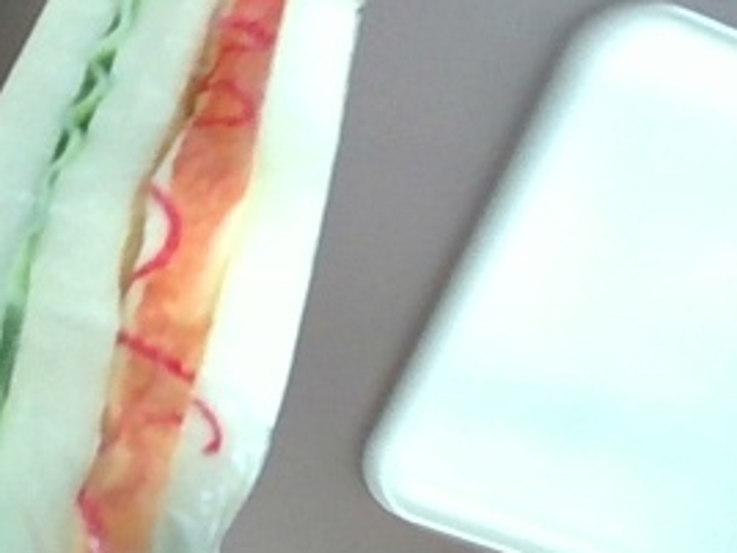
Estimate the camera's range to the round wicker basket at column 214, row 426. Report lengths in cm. This photo doesn't show any round wicker basket.
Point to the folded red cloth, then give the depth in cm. I don't see a folded red cloth.
